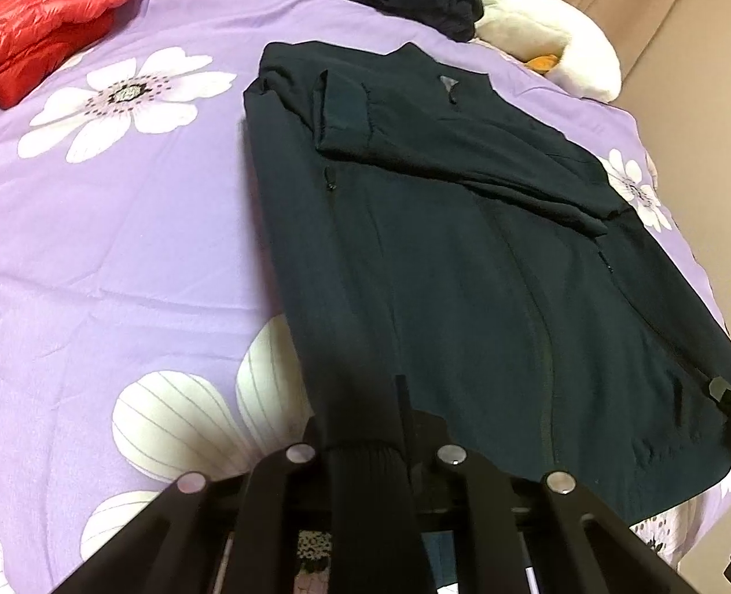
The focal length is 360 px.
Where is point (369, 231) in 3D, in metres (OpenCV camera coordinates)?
(0.003, -0.049, 0.263)

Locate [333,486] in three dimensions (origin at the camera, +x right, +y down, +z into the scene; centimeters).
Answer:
(-0.7, 4.2, 7.0)

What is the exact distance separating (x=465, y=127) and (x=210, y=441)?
39.9 cm

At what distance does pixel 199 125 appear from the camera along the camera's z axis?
293 mm

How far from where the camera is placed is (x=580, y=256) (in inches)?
13.15

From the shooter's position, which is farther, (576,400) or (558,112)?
(558,112)

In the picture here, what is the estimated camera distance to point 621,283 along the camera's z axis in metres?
0.330

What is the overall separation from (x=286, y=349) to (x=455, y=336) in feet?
0.354

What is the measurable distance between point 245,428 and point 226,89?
0.369m

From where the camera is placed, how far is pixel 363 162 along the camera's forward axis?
31.2 cm

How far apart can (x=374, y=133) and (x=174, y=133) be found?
0.194 meters

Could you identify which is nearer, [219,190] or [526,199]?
[219,190]

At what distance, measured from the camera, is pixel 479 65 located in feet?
1.864

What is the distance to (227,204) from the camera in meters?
0.250

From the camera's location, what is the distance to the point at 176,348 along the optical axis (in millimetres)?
183

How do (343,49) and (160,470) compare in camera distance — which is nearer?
(160,470)

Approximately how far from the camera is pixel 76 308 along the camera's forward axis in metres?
0.170

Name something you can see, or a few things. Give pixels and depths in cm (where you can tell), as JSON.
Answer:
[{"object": "red puffer jacket", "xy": [15, 25]}, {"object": "white plush toy", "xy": [553, 32], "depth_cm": 56.0}, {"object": "dark navy zip jacket", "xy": [489, 252], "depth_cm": 28.3}, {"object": "purple flowered bedspread", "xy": [55, 252]}]
